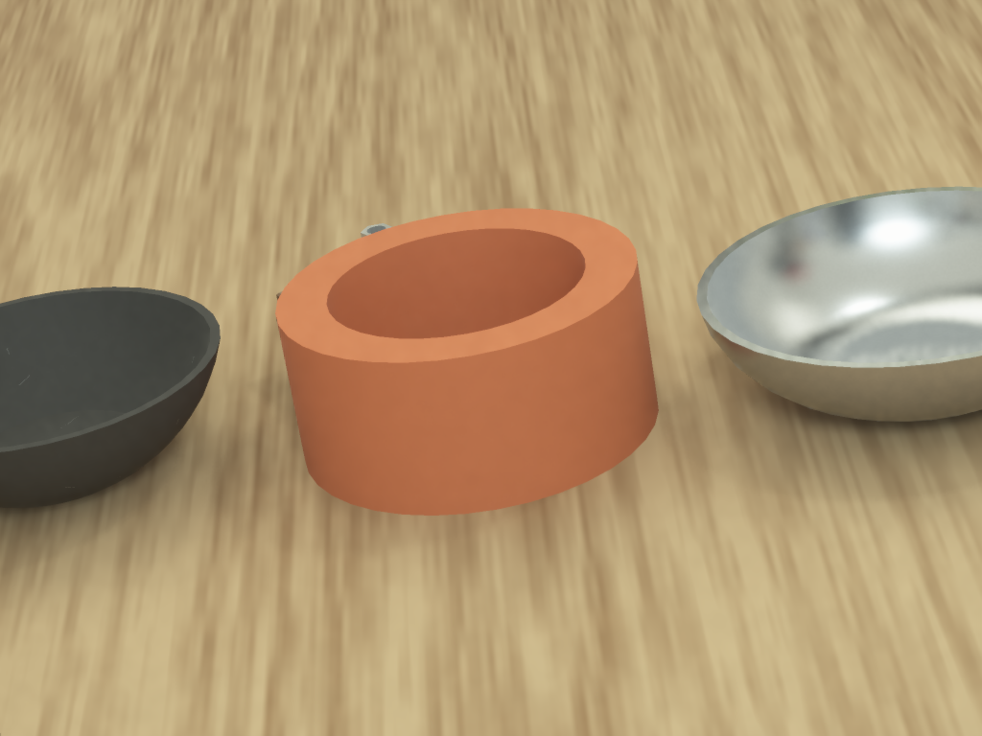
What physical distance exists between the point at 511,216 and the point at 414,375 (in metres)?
0.100

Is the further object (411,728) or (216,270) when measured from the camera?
(216,270)

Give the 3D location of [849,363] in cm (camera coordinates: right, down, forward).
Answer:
(9.7, -0.1, 78.9)

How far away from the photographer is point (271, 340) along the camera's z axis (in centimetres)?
94.6

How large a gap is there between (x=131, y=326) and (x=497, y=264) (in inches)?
4.72

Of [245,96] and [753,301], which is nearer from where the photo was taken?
[753,301]

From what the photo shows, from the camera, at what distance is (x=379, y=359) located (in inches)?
31.61

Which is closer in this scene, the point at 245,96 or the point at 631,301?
the point at 631,301

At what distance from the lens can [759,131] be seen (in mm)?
1048

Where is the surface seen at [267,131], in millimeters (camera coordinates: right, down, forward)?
(-87, -91, 1128)

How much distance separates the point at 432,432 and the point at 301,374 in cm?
4.6

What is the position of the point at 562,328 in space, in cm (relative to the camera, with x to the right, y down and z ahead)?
(2.0, -1.1, 80.3)

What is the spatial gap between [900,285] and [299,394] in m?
0.190

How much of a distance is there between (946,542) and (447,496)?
0.142 m

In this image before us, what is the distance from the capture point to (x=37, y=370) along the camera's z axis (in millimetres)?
917

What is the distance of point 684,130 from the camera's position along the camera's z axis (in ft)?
3.478

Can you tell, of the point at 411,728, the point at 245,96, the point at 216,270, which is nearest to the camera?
the point at 411,728

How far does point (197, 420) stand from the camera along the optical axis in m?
0.900

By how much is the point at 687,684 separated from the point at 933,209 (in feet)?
0.755

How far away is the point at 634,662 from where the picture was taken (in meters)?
0.731

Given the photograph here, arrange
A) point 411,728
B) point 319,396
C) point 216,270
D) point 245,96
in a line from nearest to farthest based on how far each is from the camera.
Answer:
point 411,728 → point 319,396 → point 216,270 → point 245,96

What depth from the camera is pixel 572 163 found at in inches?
41.26

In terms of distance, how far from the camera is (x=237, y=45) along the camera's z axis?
1.231 metres
